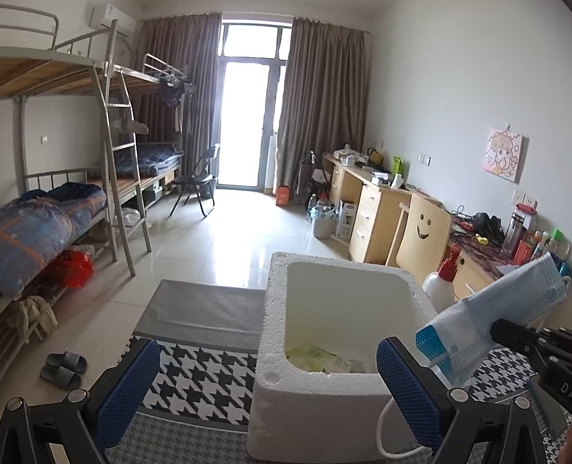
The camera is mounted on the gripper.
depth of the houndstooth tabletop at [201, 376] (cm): 30
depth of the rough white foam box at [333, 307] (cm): 31
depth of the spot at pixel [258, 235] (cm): 256
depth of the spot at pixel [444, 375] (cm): 11
